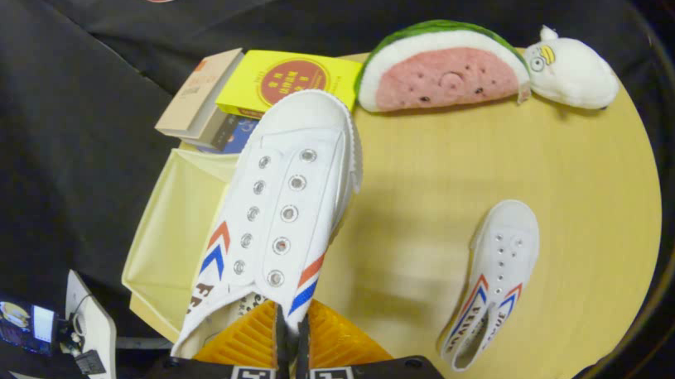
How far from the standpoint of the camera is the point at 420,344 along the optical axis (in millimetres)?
277

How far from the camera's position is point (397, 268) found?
1.114 ft

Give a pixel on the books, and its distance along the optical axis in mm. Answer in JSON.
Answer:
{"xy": [225, 102], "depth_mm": 461}

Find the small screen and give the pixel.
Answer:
(20,323)

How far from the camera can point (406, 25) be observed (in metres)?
0.49

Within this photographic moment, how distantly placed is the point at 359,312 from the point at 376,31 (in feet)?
2.15

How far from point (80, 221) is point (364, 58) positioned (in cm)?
111.9

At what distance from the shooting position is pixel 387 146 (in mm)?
438

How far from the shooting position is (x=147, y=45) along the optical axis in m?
0.58

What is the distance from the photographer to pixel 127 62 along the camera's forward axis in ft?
2.07

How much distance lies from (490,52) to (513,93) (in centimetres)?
9.7

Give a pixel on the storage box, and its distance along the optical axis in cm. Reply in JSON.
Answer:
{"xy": [167, 242], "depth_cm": 38.3}

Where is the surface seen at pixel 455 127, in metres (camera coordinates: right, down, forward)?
(0.203, -0.117, 0.408)

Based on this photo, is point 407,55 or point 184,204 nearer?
point 407,55

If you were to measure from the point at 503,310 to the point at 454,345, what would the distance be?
0.07 meters

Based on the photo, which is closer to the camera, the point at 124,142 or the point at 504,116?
the point at 504,116

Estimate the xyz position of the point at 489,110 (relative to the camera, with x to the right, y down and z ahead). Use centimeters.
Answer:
(27.5, -15.5, 39.8)

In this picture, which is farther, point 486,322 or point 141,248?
point 141,248

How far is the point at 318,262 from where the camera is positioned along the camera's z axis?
0.12 metres

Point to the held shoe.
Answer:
(279, 208)

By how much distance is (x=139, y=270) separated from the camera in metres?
0.33
